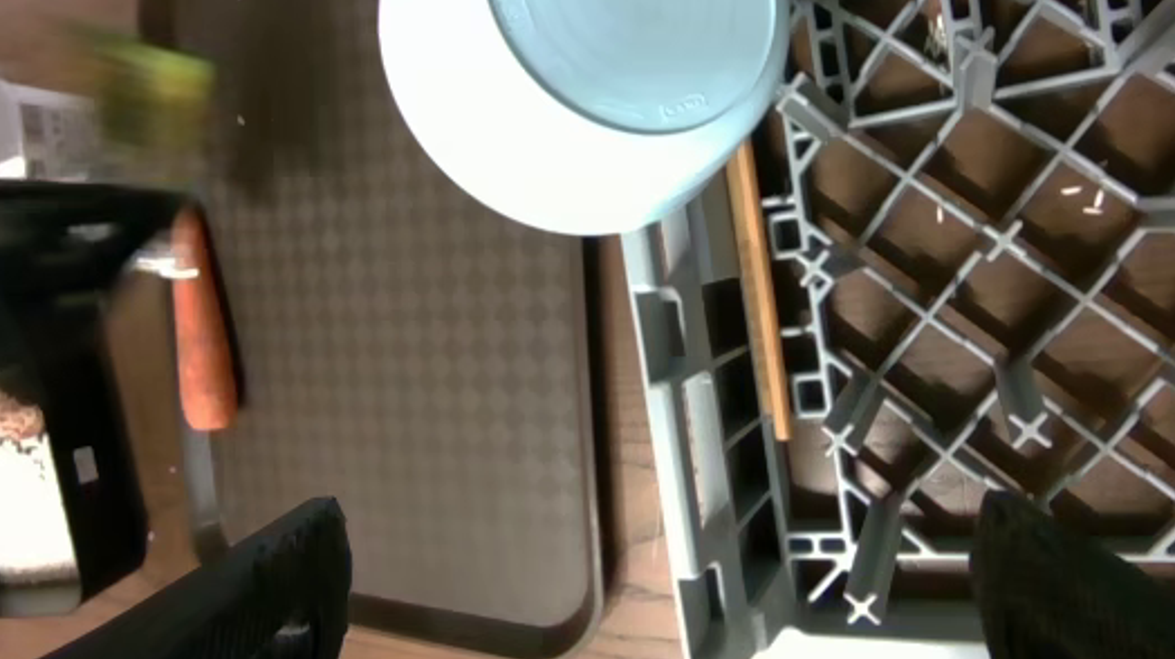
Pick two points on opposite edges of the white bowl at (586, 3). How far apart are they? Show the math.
Real size ≈ 11.0 cm
Edge pixels: (384, 62), (783, 62)
Size in the image = 783 - 384 = 399 px
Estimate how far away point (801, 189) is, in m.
0.295
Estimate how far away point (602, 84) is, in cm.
18.0
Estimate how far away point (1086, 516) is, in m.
0.277
